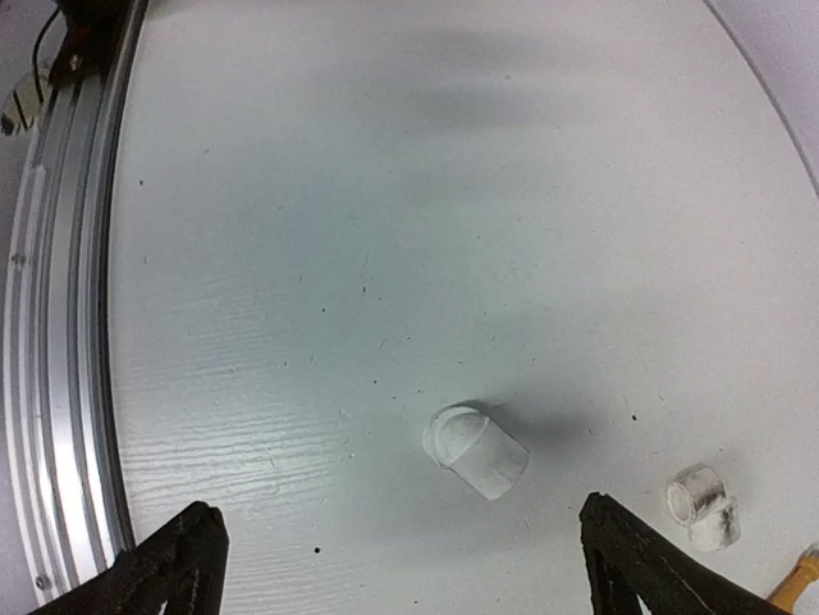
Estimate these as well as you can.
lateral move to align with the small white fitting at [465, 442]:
Right 2.9 centimeters.
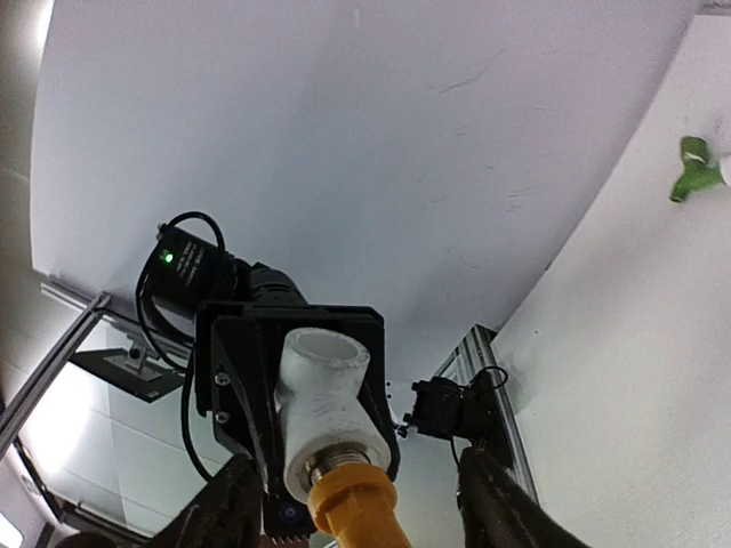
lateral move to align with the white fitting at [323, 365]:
Left 1.4 centimeters.
